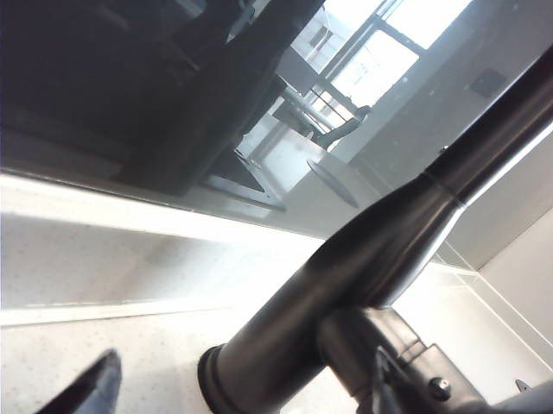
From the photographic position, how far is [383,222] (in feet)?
0.542

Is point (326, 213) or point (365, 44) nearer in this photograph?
point (365, 44)

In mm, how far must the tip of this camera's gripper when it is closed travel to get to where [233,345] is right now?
106

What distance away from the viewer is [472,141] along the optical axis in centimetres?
15.8

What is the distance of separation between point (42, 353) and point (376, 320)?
0.132 meters

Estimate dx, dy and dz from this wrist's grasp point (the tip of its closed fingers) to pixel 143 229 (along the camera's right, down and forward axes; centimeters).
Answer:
(-4.9, -2.9, 6.8)

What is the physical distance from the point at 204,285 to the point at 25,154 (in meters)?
0.116

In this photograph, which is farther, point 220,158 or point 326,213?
point 326,213

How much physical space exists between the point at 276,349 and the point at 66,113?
12.9 cm

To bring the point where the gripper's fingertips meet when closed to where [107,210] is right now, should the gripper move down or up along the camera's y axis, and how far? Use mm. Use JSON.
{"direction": "up", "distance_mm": 37}

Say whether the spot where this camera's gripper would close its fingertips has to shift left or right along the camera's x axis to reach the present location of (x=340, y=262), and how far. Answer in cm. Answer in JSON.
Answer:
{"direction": "right", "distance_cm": 3.4}

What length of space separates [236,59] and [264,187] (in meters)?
0.099

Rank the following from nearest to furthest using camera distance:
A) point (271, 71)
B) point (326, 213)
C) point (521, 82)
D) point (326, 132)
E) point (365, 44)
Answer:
1. point (521, 82)
2. point (271, 71)
3. point (365, 44)
4. point (326, 132)
5. point (326, 213)

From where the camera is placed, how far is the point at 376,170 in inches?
13.31

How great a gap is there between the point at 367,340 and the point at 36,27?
15.8 centimetres

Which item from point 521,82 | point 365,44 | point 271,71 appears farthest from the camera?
point 365,44

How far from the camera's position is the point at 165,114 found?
16.5 centimetres

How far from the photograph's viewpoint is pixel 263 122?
206 millimetres

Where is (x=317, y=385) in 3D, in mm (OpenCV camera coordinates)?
(23, 121, 266)

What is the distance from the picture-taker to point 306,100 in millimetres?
217

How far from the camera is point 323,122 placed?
0.796ft

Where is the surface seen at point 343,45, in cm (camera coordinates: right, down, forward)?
(3.1, -8.4, 20.3)

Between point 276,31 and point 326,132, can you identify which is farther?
point 326,132

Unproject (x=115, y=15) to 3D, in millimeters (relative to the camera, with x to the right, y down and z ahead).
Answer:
(-54, -62, 127)

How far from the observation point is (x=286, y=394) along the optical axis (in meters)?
0.186

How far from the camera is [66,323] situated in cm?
16.8

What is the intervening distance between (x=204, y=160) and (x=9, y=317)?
104 millimetres
